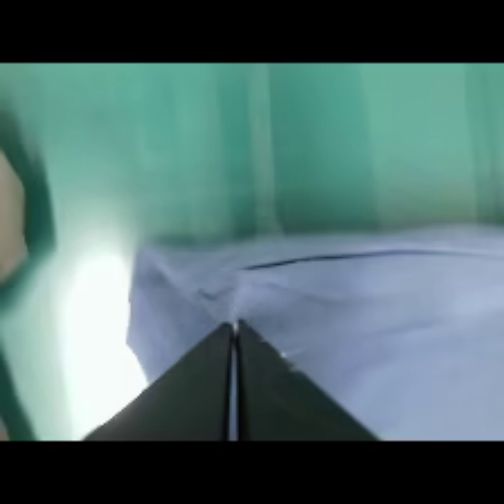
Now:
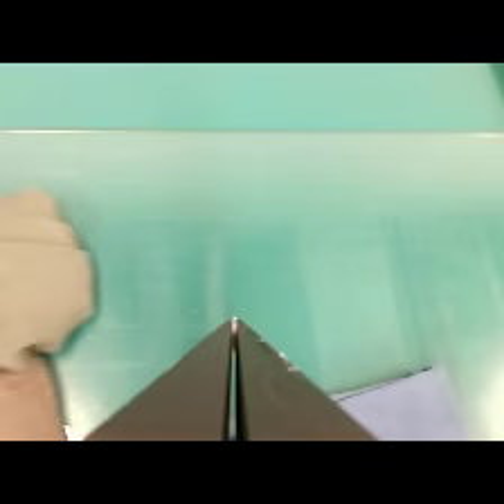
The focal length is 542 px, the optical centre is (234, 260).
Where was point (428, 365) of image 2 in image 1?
out of view
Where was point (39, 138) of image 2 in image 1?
out of view
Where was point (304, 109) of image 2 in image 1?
out of view
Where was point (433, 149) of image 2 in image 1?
out of view
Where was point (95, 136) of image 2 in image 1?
out of view
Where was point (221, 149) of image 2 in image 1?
out of view
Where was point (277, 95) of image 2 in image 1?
out of view
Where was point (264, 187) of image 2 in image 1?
out of view
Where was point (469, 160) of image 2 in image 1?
out of view
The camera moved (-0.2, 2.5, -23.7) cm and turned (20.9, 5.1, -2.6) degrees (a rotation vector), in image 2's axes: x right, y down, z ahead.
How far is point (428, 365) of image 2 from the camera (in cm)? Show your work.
In image 1: out of view, so can't triangulate
Estimated depth ≈ 61.4 cm
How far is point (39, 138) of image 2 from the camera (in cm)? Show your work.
In image 1: out of view, so can't triangulate
Estimated depth ≈ 64.3 cm
